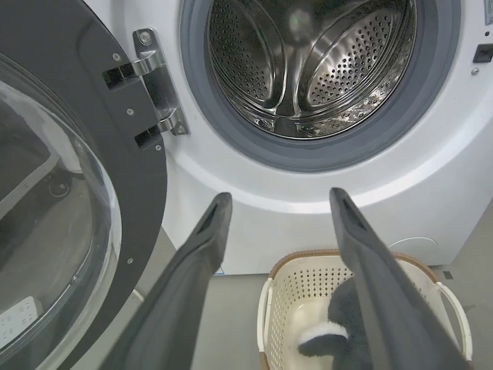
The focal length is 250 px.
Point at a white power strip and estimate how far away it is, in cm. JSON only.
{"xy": [20, 315], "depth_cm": 28.9}
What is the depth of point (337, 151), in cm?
44.5
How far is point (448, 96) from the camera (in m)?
0.368
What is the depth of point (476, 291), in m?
0.589
